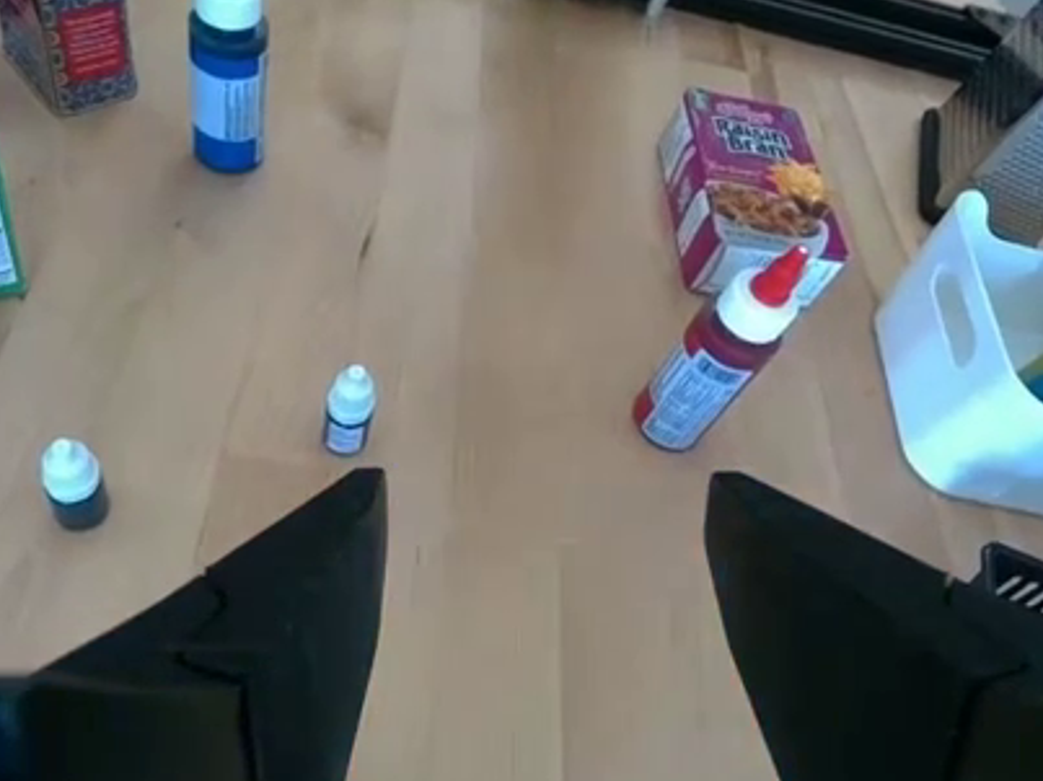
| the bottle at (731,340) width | 3cm |
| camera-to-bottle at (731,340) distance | 33cm |
